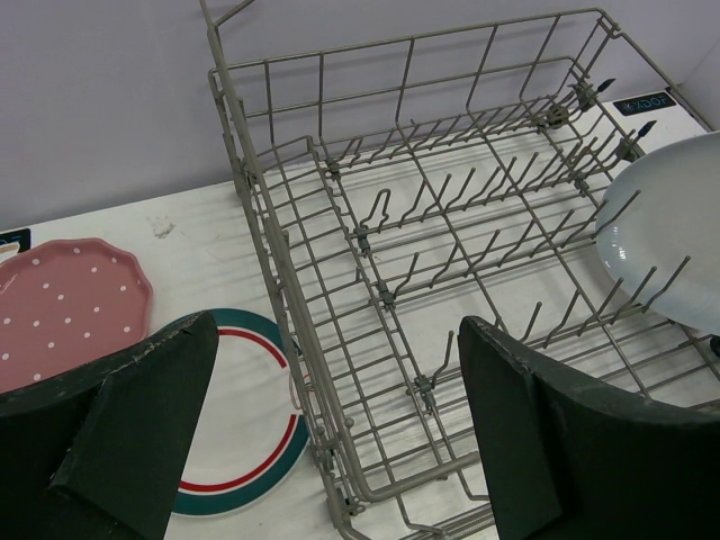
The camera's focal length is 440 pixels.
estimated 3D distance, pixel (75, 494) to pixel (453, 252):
48 cm
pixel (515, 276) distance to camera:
54 cm
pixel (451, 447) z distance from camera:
44 cm
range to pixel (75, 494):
8 cm
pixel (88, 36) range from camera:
38 cm
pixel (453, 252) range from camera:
52 cm
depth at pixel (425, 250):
54 cm
